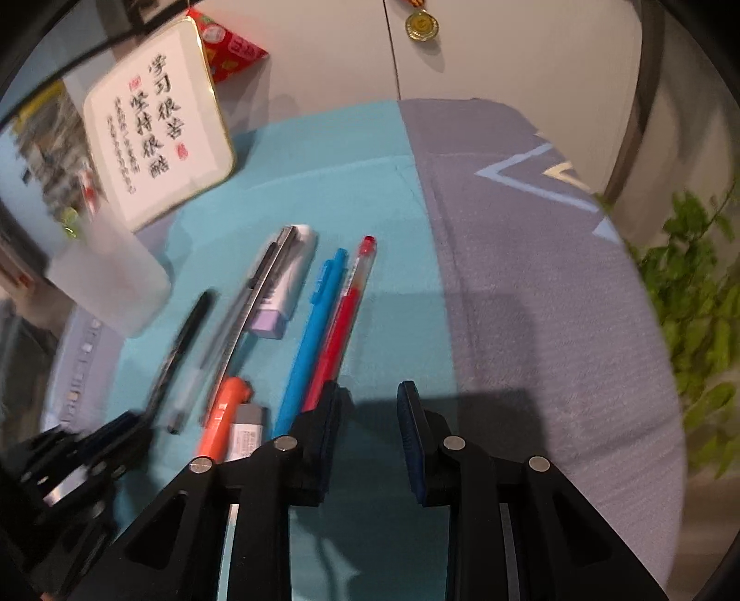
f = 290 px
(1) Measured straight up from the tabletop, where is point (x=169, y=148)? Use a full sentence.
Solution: Relative to the tabletop, the height of point (x=169, y=148) is 2.6 inches.
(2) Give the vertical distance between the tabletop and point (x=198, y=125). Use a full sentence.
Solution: Measured up from the tabletop, point (x=198, y=125) is at 2.8 inches.
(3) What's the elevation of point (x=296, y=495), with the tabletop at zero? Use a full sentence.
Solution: Measured up from the tabletop, point (x=296, y=495) is at 2.1 inches.
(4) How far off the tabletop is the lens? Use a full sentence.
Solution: The lens's height over the tabletop is 5.0 inches.
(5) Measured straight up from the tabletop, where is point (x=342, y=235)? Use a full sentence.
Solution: Relative to the tabletop, the height of point (x=342, y=235) is 0.0 inches.
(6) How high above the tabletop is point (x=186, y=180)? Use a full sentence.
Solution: Point (x=186, y=180) is 0.9 inches above the tabletop.
